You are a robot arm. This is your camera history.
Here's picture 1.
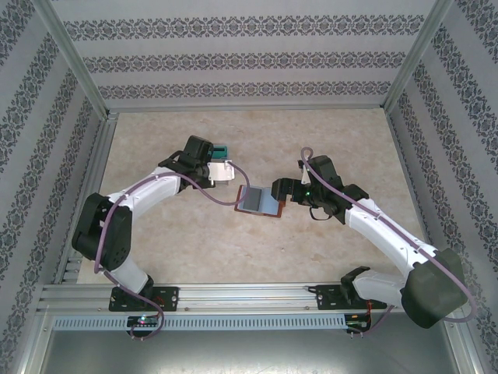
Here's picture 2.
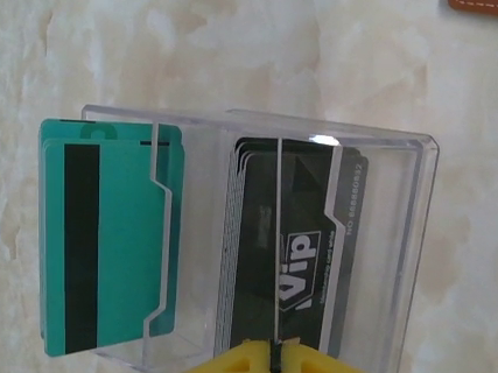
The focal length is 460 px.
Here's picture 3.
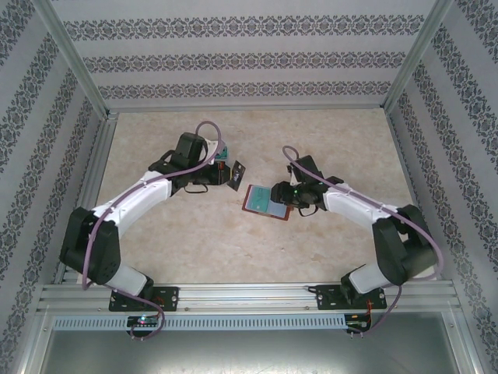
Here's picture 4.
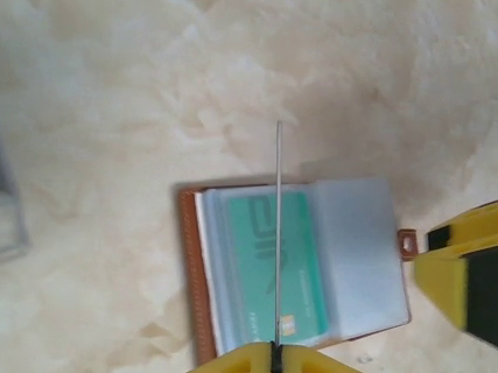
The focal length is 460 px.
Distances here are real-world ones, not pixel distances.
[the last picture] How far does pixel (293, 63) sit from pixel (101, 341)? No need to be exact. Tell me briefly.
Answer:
Pixel (101, 341) and pixel (293, 63) sit about 21cm from each other.
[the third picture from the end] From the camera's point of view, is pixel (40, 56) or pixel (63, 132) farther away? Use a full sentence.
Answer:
Given pixel (63, 132) and pixel (40, 56), the farther one from the lens is pixel (40, 56).
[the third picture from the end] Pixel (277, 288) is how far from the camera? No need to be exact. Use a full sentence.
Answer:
Relative to the camera, pixel (277, 288) sits at a depth of 15cm.
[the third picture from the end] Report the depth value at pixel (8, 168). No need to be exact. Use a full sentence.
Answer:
The distance between the camera and pixel (8, 168) comes out to 35cm.
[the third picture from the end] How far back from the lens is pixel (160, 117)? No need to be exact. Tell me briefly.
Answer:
Pixel (160, 117) lies at roughly 24cm from the camera.
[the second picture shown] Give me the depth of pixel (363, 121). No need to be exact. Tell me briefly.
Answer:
The distance from the camera to pixel (363, 121) is 18cm.
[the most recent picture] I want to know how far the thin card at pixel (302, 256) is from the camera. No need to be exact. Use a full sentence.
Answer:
Measured from the camera, the thin card at pixel (302, 256) is 27cm away.
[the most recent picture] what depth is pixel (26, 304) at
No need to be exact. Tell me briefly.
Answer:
Along the camera's viewing axis, pixel (26, 304) is 21cm out.
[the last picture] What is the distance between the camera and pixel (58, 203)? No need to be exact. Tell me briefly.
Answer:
Measured from the camera, pixel (58, 203) is 22cm away.
